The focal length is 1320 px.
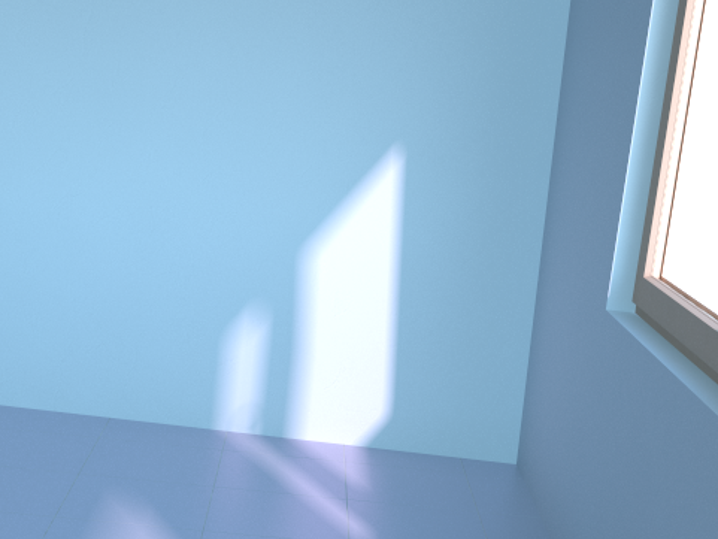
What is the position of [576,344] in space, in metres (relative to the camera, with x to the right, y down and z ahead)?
(0.60, 0.21, 3.65)

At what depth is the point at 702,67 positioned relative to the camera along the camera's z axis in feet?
10.3

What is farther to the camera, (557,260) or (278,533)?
(557,260)

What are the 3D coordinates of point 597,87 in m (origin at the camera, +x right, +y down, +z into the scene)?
(0.68, -0.51, 3.75)

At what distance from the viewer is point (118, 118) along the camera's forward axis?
4276 millimetres

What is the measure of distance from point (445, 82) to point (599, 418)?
1451 millimetres

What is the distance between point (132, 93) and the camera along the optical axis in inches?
168

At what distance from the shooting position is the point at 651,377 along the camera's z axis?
2864mm

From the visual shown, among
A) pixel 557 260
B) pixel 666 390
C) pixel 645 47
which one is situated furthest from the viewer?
pixel 557 260

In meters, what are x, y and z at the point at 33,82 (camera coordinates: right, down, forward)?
(-1.04, -0.59, 4.26)

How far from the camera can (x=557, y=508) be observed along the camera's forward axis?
3661 millimetres

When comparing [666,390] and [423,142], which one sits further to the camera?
[423,142]

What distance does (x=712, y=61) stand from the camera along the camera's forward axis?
3.26m

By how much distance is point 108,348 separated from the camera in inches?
171

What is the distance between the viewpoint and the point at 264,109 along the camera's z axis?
4.29m

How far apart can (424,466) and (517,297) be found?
2.08 feet

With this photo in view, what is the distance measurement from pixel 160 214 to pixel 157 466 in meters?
0.84

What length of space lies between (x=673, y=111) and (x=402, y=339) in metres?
1.46

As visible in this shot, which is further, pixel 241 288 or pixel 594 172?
pixel 241 288

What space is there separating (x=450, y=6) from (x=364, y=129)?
480 mm

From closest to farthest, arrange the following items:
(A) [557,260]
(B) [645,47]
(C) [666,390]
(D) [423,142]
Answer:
(C) [666,390]
(B) [645,47]
(A) [557,260]
(D) [423,142]

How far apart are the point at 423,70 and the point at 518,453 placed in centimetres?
129

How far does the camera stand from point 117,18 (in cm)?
426
